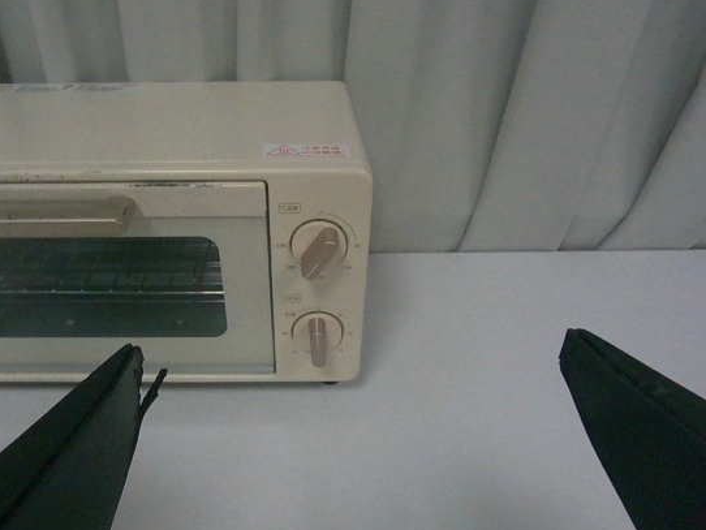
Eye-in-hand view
How far forward must the end effector still travel before its fingertips draw level with the oven at (x=121, y=232)? Answer in a sentence.
Counting only the direction the gripper points, the oven at (x=121, y=232) is ahead of the jaw tips by 0.18 meters.
Does the oven at (x=121, y=232) appear on the right-hand side relative to the gripper?
Nope.
